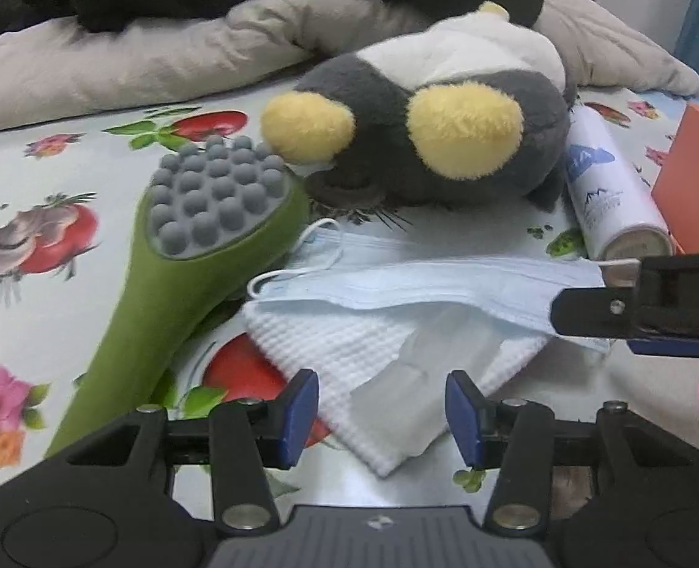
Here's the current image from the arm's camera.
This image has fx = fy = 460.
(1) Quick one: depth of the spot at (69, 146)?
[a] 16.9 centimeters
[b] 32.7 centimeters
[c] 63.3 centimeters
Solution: b
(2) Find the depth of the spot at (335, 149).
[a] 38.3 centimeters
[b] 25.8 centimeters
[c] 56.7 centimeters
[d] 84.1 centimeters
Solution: b
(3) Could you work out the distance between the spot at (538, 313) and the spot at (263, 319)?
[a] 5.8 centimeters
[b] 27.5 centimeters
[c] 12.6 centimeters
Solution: c
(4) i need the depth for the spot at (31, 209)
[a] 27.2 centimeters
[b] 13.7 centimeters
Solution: a
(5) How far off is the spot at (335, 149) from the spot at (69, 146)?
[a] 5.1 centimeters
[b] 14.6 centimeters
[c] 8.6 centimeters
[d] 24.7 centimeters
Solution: d
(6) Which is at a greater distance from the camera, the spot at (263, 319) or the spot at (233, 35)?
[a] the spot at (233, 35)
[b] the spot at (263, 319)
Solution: a
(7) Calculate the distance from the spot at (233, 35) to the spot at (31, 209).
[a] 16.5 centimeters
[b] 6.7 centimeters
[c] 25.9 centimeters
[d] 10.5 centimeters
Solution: c
